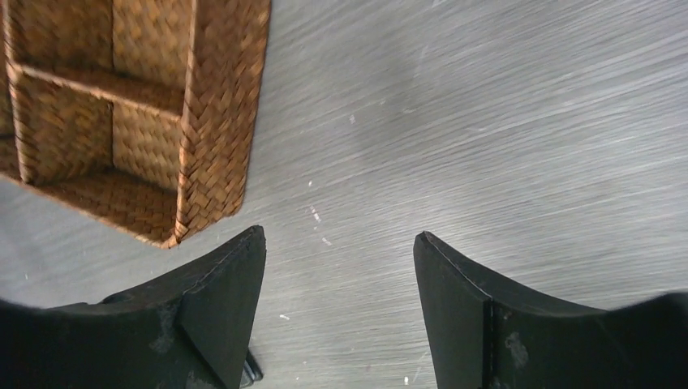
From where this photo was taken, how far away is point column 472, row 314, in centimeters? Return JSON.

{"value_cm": 8.1}

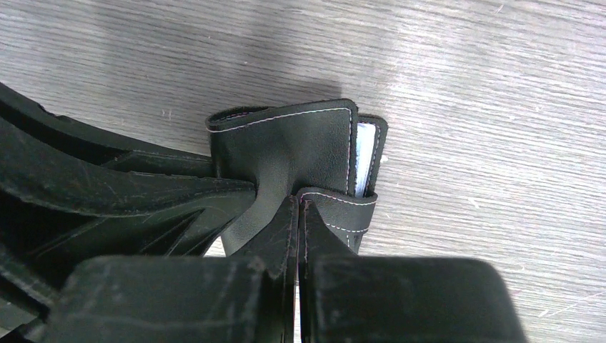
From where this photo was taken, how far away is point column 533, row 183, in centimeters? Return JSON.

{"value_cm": 17.1}

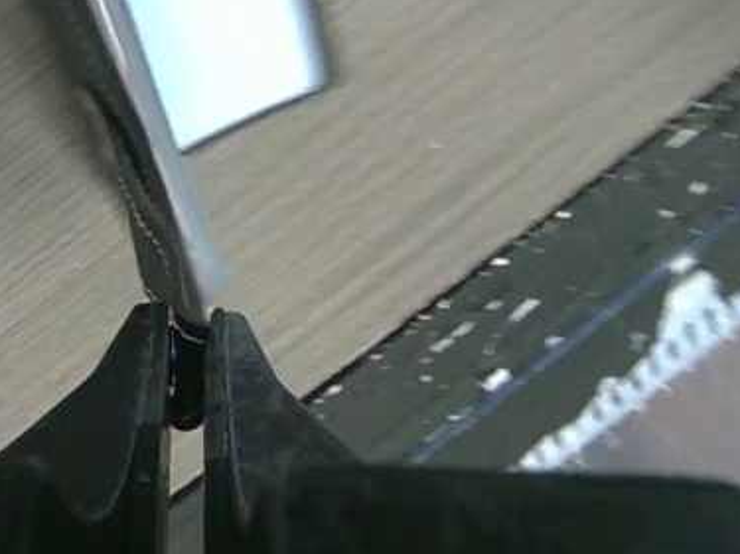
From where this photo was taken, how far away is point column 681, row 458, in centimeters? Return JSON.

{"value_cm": 47.5}

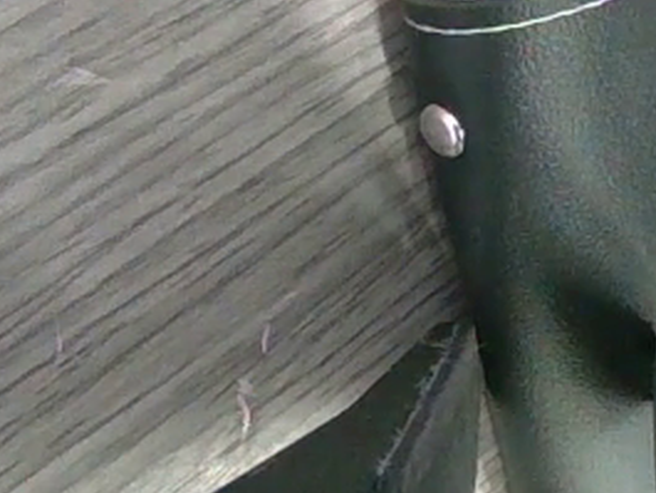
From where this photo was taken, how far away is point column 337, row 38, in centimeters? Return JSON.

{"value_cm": 12.4}

